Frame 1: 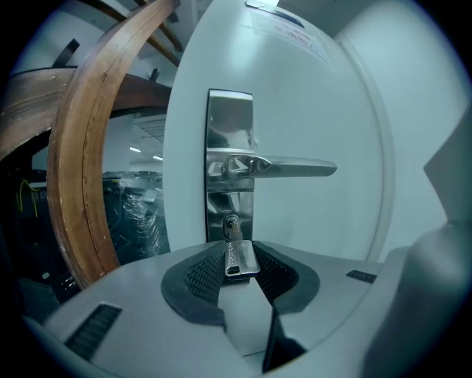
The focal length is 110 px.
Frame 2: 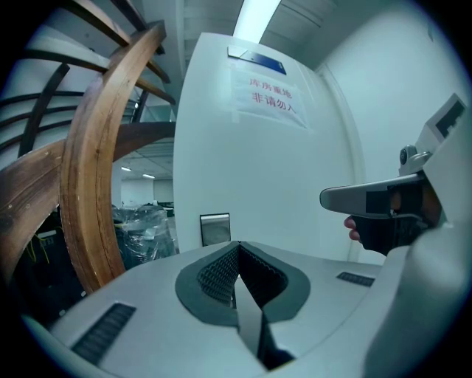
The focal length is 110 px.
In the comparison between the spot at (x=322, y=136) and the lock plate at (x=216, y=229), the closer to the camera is the lock plate at (x=216, y=229).
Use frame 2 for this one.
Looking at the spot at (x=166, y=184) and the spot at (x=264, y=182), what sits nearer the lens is the spot at (x=264, y=182).
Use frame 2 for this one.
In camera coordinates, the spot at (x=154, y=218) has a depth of 784 millimeters.
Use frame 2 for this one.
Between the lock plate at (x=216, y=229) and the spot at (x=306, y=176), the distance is 328 millimeters.
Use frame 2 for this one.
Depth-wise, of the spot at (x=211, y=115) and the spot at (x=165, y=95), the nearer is the spot at (x=211, y=115).
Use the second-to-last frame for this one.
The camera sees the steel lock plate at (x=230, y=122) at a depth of 139 millimeters.
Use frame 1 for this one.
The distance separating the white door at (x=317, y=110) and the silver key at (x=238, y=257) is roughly 294 millimeters.
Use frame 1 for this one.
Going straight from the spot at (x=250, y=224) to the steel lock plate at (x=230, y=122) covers 148 millimeters.
